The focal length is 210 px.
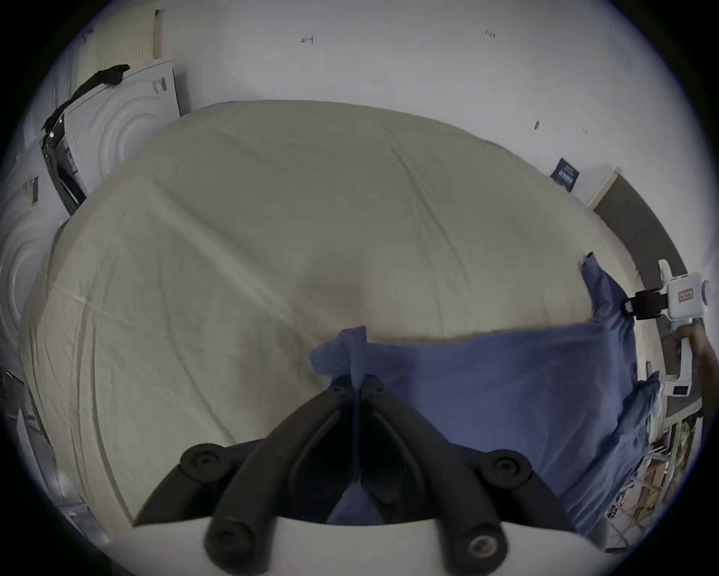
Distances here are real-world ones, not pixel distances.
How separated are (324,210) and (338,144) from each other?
185 mm

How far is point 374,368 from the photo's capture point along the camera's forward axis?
0.410ft

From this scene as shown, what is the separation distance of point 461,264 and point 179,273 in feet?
0.84

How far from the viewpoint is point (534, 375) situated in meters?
0.14

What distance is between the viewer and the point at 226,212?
180 mm

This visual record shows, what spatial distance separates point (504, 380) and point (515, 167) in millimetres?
660

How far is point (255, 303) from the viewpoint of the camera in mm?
139

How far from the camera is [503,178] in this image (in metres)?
0.36

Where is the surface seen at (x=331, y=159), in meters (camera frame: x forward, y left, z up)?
(0.259, 0.039, 0.180)

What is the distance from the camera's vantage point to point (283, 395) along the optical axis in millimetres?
113

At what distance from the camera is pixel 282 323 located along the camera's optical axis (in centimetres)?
13.5

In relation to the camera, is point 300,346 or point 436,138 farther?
point 436,138

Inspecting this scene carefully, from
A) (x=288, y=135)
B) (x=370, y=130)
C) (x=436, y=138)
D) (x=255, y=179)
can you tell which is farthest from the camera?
(x=436, y=138)

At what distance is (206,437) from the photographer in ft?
0.29

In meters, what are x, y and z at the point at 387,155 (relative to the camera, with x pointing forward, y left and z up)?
(0.292, -0.042, 0.211)

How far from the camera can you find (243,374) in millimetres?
114

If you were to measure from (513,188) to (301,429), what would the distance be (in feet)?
1.70

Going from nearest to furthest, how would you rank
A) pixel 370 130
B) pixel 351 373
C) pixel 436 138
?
1. pixel 351 373
2. pixel 370 130
3. pixel 436 138

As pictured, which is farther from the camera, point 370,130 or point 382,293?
point 370,130

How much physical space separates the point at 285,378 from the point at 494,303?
7.14 inches

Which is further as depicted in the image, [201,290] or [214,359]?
[201,290]

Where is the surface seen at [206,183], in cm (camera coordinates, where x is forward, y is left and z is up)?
(20.4, 19.7, 13.5)

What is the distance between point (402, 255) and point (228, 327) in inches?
5.85
